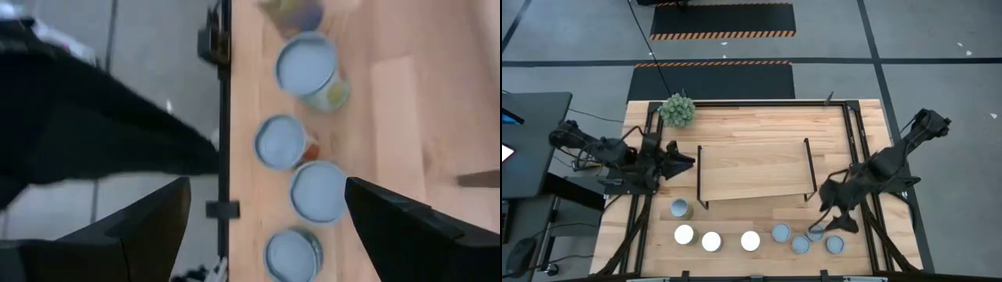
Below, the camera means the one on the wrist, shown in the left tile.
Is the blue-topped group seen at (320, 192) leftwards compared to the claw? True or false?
False
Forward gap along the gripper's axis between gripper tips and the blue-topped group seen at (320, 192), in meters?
0.116
